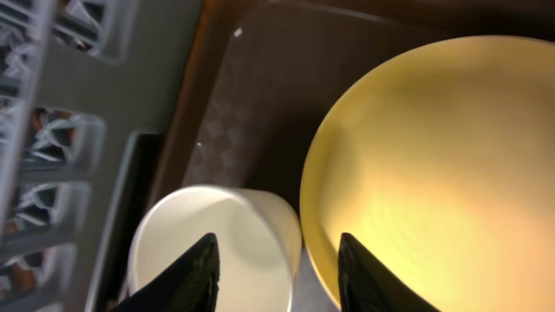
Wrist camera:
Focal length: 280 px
**Sideways move to line up with the round yellow plate seen at (428, 174), please. Use metres. Format: JSON Positive means right.**
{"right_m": 0.093}

**What's the forward offset of the round yellow plate seen at (428, 174) from the fingertips along the tool axis? Use metres. Format: JSON**
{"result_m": 0.078}

